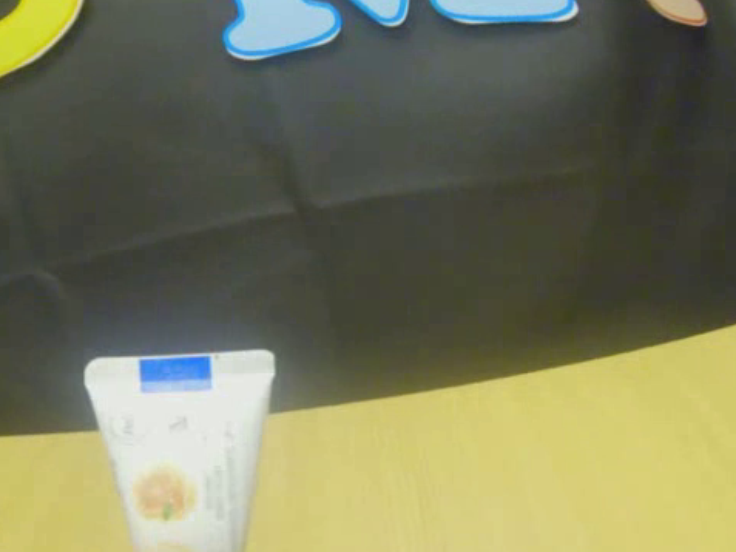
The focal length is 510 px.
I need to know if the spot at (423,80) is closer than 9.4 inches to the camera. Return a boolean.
False
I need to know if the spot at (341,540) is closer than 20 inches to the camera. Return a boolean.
True
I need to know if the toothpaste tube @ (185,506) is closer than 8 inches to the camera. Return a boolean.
True
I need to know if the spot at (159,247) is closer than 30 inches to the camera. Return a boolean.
True
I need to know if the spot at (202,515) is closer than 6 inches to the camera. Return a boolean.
True
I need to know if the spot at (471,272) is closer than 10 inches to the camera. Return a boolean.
False
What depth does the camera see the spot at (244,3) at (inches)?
Around 16.7 inches.
